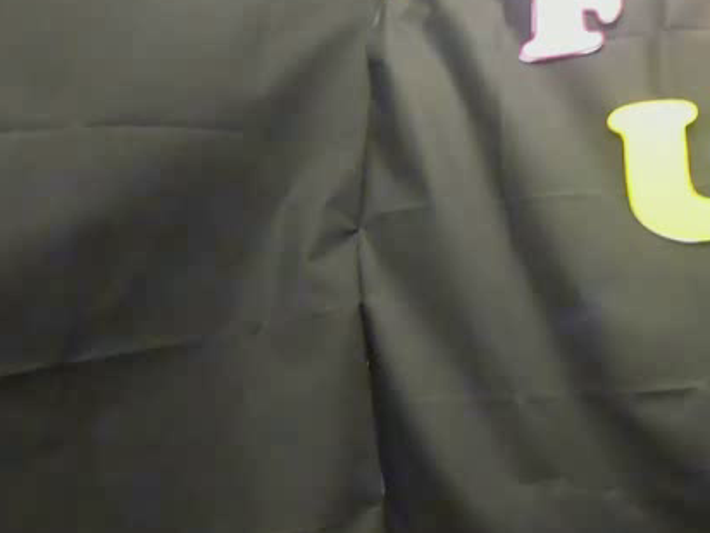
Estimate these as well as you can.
Which is nearer to us in this shot, the surface at (572, 280) or the surface at (335, 2)? surface at (572, 280)
Which object, the surface at (355, 268) or the surface at (607, 418), has more distance to the camera? surface at (355, 268)
what depth is the surface at (578, 271) at
[inches] Just the number. 35.8
Distance of the surface at (395, 271) from the lens? [inches] Just the number. 40.5
